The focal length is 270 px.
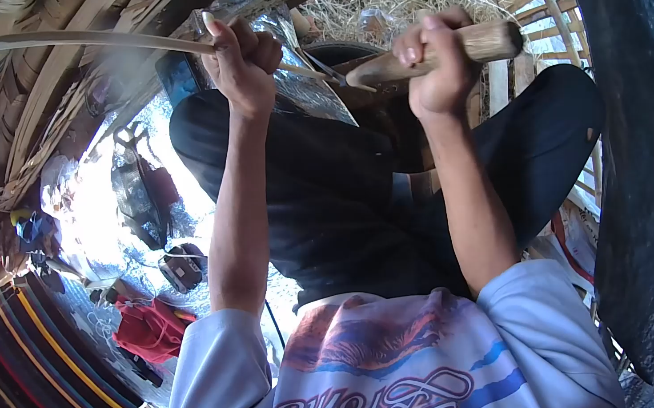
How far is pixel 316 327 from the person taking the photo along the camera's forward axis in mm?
301

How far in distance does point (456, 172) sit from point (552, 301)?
182 mm

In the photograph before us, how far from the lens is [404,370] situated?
0.206 meters

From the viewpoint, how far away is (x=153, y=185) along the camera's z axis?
54.5cm

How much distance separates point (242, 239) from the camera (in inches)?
11.39

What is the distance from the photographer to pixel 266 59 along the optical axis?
225mm

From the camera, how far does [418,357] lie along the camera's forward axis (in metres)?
0.212

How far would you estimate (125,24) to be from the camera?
1.009 feet

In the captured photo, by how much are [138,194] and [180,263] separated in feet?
0.605

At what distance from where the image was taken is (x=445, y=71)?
6.76 inches

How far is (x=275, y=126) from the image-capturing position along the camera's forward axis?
0.443m

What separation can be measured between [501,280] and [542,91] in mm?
240

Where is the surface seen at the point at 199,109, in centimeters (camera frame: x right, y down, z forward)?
(-17.9, -12.7, 33.3)

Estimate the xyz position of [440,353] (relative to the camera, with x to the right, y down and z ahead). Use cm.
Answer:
(10.4, 14.5, 21.5)

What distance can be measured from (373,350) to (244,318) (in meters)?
0.144

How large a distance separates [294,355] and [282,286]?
339 millimetres

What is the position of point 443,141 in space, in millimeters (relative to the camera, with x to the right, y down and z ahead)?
(112, -59, 241)
